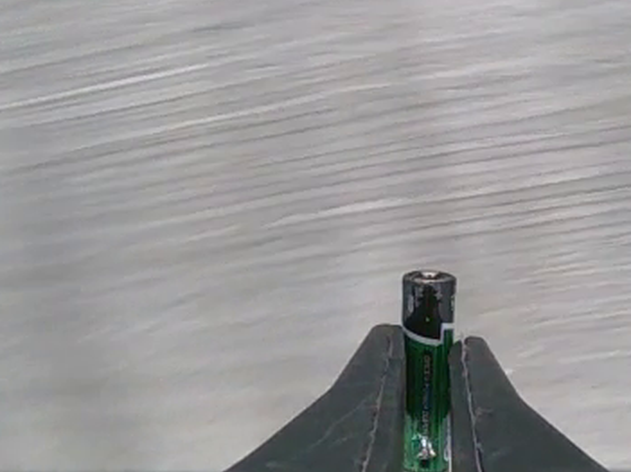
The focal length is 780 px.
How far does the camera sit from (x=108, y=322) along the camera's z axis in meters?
0.276

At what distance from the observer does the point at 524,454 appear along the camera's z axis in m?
0.083

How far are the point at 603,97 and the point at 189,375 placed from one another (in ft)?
0.522

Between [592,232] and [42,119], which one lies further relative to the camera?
[42,119]

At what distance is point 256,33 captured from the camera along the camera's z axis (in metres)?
0.251

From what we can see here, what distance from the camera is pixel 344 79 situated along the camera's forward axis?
0.793 ft

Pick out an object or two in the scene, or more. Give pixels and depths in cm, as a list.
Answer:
- dark green battery [425,309]: 13.8 cm

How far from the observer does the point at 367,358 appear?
12.6cm

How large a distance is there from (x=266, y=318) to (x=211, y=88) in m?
0.075

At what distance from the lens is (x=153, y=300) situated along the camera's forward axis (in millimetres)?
269

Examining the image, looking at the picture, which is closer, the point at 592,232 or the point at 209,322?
the point at 592,232

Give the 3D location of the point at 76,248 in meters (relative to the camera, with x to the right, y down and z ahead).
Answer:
(-0.079, 0.005, 0.278)

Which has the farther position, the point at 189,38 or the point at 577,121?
the point at 189,38

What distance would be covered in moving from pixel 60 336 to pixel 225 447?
0.230ft

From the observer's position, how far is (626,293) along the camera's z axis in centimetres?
21.5

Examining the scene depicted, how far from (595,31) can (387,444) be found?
0.156m

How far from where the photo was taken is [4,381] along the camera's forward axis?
292 millimetres

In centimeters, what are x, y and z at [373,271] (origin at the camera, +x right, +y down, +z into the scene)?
(1.8, 1.1, 24.2)
